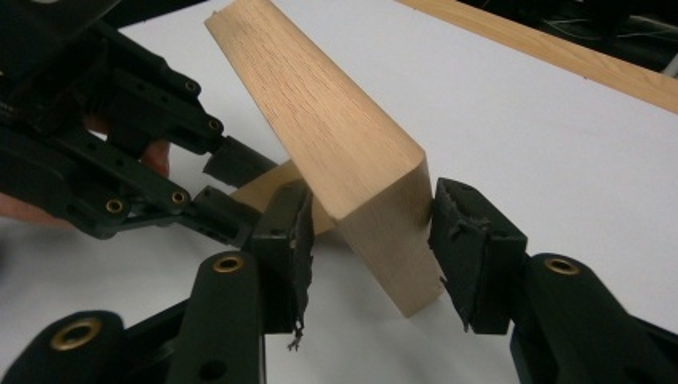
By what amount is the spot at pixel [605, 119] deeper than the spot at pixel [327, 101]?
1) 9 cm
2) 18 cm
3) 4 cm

2

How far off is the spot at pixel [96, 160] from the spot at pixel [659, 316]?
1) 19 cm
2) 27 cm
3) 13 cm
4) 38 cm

2

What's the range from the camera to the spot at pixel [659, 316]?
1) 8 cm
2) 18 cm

2

